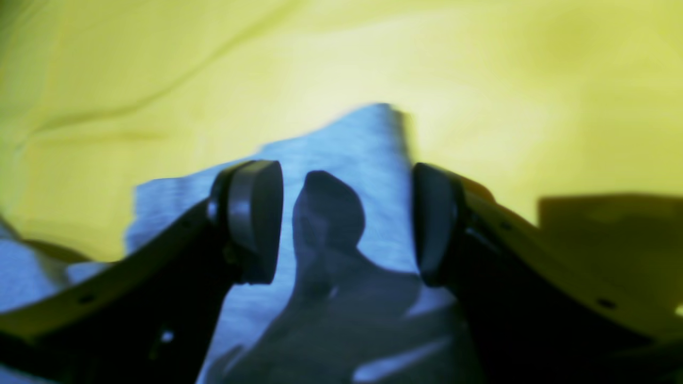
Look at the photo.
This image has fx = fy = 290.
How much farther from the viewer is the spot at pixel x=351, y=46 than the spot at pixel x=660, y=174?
0.052 meters
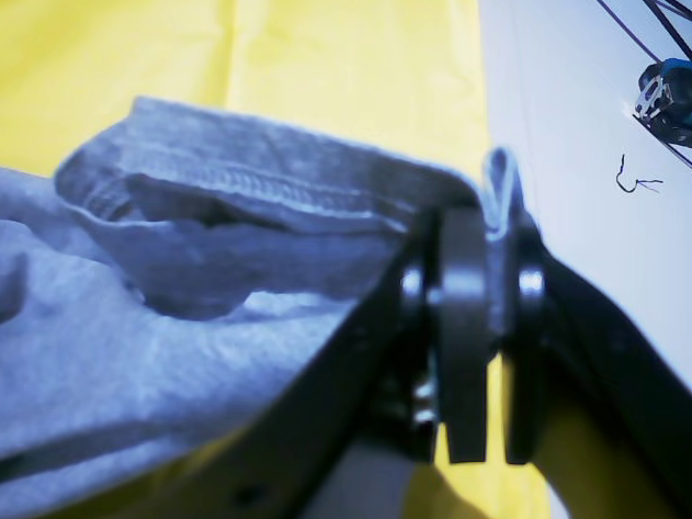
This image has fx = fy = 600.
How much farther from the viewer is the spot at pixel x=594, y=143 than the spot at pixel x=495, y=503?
0.178 meters
